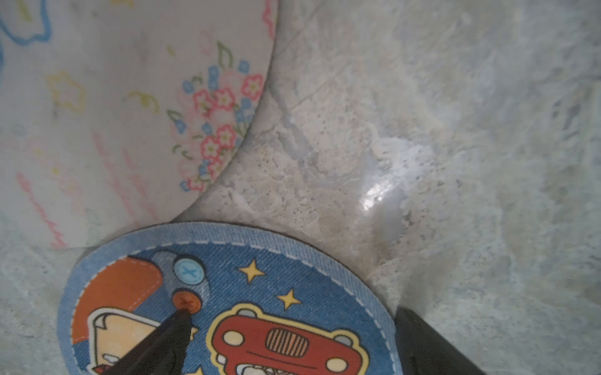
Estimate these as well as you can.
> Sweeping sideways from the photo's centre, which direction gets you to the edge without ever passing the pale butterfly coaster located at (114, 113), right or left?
right
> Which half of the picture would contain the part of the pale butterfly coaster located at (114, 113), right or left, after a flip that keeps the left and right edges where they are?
left
